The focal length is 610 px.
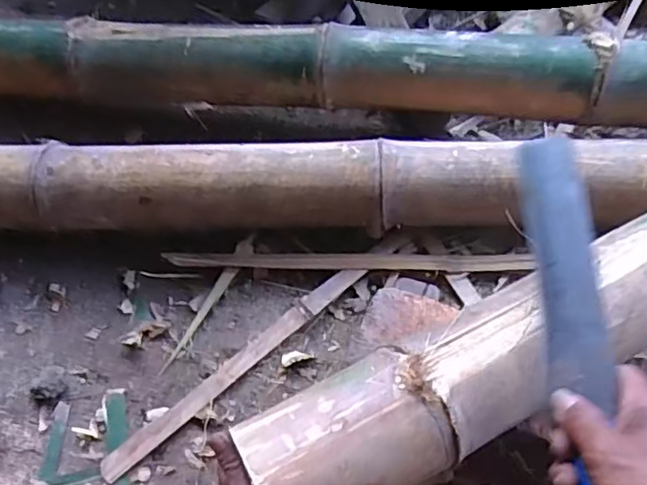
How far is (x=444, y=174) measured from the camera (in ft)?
2.317

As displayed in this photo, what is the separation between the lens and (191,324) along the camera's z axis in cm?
74.1

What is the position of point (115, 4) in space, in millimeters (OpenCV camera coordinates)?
(-352, -396, 1092)

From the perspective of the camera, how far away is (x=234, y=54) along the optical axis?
0.805 m

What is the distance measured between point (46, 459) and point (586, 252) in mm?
598

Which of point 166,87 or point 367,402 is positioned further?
point 166,87

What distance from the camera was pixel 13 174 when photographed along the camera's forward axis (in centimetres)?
74.6

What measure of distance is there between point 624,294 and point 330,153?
363mm

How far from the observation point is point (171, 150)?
2.423ft

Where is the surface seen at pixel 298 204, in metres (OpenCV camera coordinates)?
(-0.030, -0.042, 0.728)

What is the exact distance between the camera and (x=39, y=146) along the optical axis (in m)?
0.749

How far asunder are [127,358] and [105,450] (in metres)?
0.112

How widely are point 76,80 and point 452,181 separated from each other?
54.0 centimetres

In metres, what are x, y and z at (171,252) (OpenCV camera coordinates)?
(-0.194, 0.016, 0.778)

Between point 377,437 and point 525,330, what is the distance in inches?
5.78

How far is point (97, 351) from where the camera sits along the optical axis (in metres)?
0.730

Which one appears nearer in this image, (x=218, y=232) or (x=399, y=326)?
(x=399, y=326)

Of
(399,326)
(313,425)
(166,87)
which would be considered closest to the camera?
(313,425)

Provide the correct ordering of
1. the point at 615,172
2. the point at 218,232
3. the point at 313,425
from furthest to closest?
1. the point at 218,232
2. the point at 615,172
3. the point at 313,425

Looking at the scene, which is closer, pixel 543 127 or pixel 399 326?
pixel 399 326

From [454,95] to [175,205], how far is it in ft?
1.194

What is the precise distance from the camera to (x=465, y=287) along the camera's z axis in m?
0.728

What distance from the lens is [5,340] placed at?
0.740m
